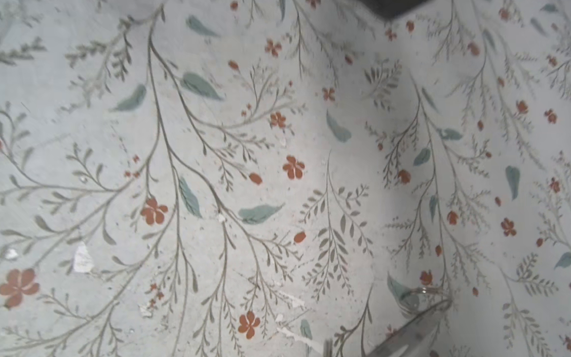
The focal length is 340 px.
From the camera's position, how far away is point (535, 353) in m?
0.250

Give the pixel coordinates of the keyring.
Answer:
(403, 335)

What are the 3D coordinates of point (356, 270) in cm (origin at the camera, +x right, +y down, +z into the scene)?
(5.2, 6.3, 23.9)

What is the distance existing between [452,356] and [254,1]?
0.986 ft

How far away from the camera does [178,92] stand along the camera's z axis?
25.0cm

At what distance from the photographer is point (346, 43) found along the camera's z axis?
0.976 feet

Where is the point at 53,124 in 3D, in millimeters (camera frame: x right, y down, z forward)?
(-136, -29, 226)

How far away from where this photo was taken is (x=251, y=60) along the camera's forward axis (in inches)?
10.64

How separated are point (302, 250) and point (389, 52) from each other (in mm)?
188

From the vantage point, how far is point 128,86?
0.244m

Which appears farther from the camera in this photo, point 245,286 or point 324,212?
point 324,212

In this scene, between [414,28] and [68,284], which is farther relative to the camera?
[414,28]

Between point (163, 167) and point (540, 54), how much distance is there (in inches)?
15.88

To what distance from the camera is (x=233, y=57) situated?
10.55 inches

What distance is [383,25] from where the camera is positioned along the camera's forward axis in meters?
0.313

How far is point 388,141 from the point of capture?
278 mm

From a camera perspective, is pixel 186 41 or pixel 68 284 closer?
pixel 68 284

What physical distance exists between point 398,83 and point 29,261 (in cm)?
28.5
